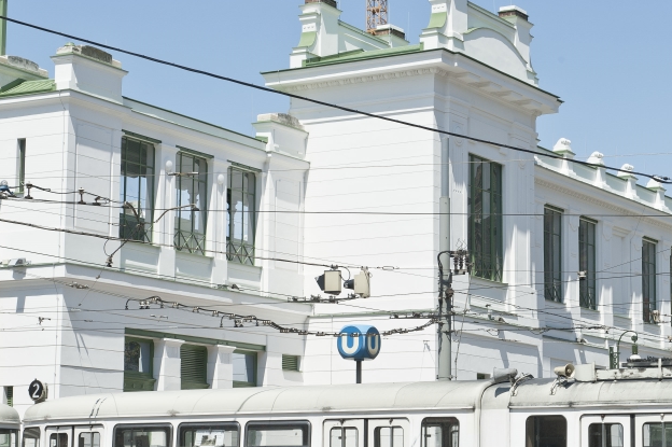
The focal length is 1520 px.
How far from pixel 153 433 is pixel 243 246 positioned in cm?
2075

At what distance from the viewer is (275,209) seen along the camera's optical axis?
148 ft

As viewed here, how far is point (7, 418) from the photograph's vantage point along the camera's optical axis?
88.4ft

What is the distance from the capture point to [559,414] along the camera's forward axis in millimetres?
19818

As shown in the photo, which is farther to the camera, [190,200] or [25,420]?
[190,200]

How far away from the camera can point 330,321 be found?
148 ft

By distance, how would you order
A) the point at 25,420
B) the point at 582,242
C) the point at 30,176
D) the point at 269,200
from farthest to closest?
the point at 582,242 → the point at 269,200 → the point at 30,176 → the point at 25,420

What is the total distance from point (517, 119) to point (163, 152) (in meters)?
12.9

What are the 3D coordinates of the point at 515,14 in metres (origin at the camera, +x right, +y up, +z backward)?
(5.72, 6.66, -48.44)

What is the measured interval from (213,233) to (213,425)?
2020cm

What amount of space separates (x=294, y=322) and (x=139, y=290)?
712 centimetres

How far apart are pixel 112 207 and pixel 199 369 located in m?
5.48

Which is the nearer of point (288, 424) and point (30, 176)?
point (288, 424)

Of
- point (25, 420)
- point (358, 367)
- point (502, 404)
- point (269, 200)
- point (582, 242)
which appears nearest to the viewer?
point (502, 404)

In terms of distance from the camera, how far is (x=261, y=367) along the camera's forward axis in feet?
143

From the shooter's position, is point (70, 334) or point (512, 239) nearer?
point (70, 334)

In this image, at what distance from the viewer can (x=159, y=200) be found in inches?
1599

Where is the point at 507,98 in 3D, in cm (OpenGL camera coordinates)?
(535, 389, -4724)

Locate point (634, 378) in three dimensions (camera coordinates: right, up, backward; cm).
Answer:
(390, -202, -1969)

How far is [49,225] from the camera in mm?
37214

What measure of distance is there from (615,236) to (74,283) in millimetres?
27422

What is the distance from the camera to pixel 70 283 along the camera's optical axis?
36.8 metres

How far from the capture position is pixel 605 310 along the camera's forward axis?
186 feet
